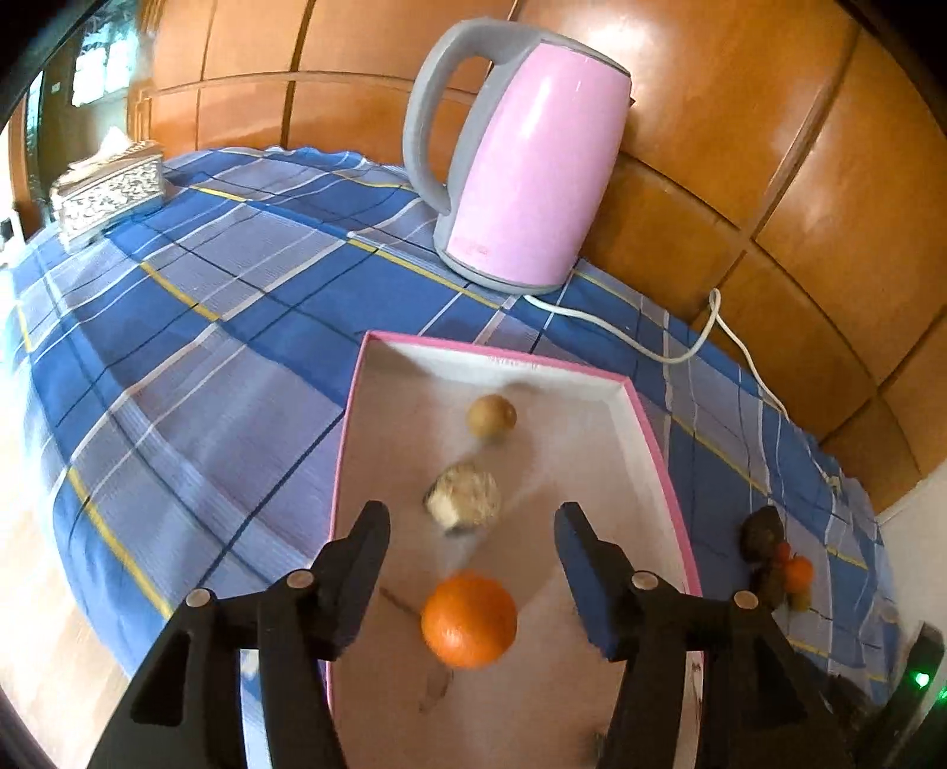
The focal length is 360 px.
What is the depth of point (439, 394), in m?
0.224
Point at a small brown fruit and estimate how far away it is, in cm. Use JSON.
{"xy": [491, 414], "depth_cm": 20.1}
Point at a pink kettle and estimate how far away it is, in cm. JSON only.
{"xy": [518, 201], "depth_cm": 25.6}
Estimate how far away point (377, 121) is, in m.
0.421
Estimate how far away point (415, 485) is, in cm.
18.4
